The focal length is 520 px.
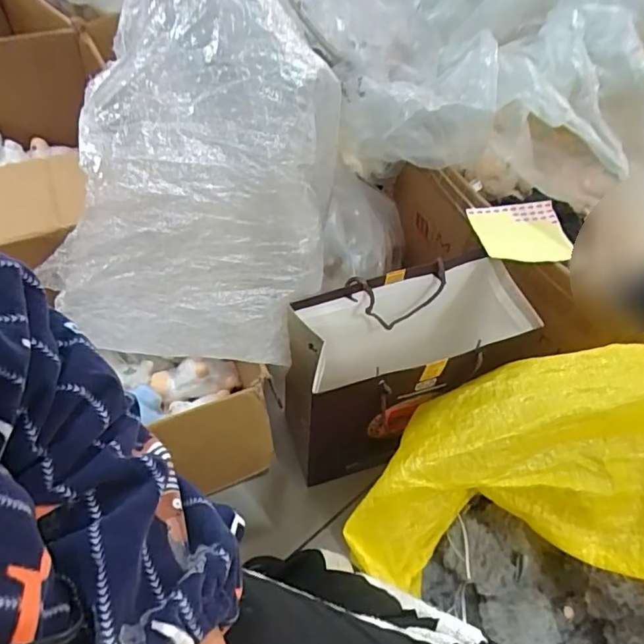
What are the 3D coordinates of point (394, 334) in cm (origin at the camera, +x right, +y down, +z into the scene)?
(10.0, 1.7, 71.2)

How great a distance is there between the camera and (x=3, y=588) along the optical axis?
0.176 meters

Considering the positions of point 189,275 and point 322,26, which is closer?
point 189,275

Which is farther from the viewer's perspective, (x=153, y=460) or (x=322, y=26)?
(x=322, y=26)

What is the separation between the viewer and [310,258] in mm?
534

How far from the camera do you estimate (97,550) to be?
0.806 ft

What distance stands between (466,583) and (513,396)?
0.744ft

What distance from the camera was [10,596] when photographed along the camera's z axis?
0.587 feet

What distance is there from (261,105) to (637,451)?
0.490 metres

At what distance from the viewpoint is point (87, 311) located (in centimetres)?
37.2

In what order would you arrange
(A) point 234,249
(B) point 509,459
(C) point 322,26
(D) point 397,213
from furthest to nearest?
(D) point 397,213 > (C) point 322,26 > (B) point 509,459 > (A) point 234,249

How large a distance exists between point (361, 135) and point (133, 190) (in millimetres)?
368

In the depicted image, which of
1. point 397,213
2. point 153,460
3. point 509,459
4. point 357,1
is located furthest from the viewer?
point 397,213

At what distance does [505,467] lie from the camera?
0.519m

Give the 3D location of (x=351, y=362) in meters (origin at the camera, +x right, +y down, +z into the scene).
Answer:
(0.042, 0.057, 0.731)

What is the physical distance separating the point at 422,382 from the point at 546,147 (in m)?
0.421

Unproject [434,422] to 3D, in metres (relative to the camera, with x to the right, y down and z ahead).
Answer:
(0.122, 0.108, 0.561)

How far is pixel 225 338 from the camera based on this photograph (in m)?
0.482

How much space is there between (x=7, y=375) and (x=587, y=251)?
0.721 meters

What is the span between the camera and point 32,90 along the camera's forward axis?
91.3 centimetres

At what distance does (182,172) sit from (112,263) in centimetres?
8.3

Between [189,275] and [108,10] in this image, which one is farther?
[108,10]

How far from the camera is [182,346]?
46.5 centimetres
